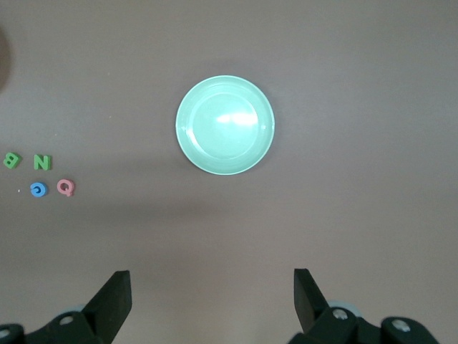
### What would you say the width of the mint green plate is? A rough figure will do. Tell me briefly.
The estimated width of the mint green plate is 0.20 m.

### Find the depth of the mint green plate. A rough figure will do. Tell me briefly.
In camera coordinates, the mint green plate has a depth of 0.57 m.

### So how far away from us is the small green letter at (11,160) in this picture? A rough figure will do. Tell me briefly.
The small green letter at (11,160) appears at a camera distance of 0.58 m.

